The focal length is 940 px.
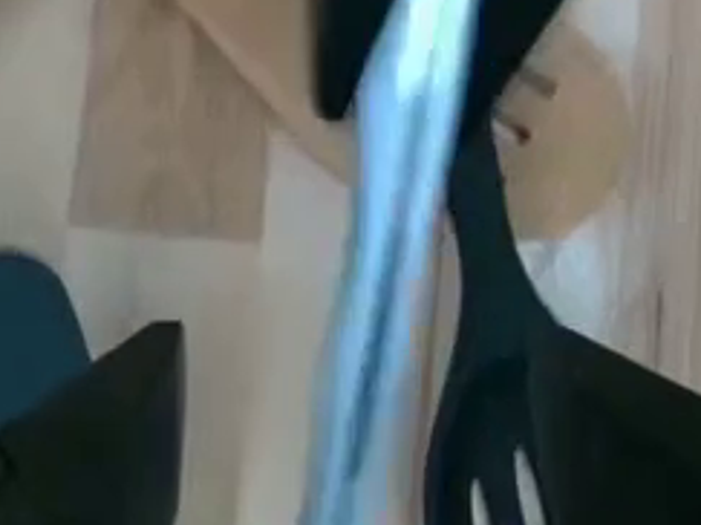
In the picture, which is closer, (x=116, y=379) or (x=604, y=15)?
(x=116, y=379)

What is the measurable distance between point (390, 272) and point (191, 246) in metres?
0.127

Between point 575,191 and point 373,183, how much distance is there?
0.448 feet

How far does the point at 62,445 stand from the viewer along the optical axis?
7.3cm

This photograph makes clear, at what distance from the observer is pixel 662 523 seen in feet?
0.258

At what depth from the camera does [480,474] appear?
0.737 ft

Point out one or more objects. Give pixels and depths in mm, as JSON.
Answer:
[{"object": "blade", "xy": [402, 113], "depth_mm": 103}]

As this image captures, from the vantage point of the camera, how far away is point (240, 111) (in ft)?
0.738

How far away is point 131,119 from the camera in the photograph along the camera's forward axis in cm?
22.2

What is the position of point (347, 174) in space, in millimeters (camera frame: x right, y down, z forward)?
(-1, -21, 226)

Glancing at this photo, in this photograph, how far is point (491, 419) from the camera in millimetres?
220

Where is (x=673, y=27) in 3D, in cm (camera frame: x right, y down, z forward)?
(7.9, -5.8, 23.6)

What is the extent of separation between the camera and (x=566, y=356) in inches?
3.82

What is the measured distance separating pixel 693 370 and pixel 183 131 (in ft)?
0.447

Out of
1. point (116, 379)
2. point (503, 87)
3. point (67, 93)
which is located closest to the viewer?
point (116, 379)

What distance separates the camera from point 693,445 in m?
0.077

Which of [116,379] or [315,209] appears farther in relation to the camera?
[315,209]

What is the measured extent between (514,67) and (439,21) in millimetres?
12
